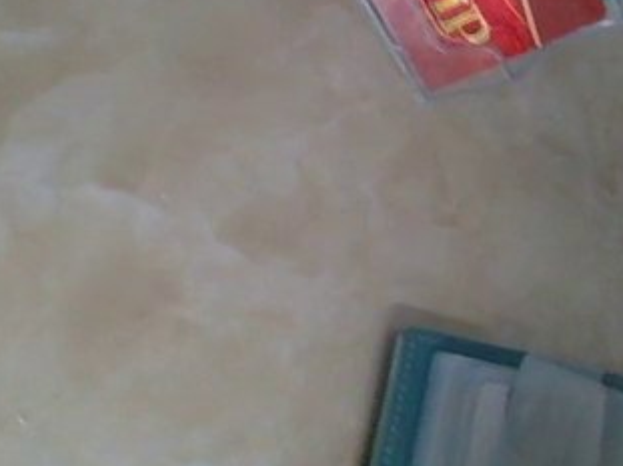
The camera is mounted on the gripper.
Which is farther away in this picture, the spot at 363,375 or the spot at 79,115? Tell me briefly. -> The spot at 363,375, by depth.
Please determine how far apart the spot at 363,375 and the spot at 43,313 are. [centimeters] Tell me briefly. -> About 9.6 centimetres.
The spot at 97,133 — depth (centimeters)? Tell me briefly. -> About 17.7 centimetres.
